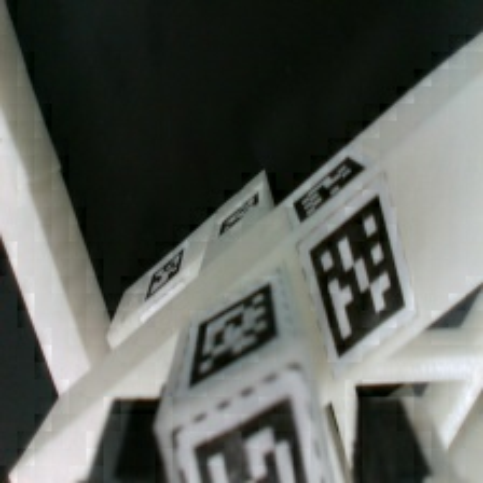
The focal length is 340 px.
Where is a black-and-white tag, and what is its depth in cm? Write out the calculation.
Location: (268, 430)
Edge pixels: (177, 457), (315, 421)
Span in pixels = √((315 - 177)² + (457 - 421)²) = 143 px
Actual span ≈ 2.6 cm
Distance = focal length × actual span / span in pixels = 340 × 2.6 / 143 = 6.2 cm
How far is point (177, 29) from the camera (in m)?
0.18
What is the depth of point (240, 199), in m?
0.18
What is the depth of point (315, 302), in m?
0.10
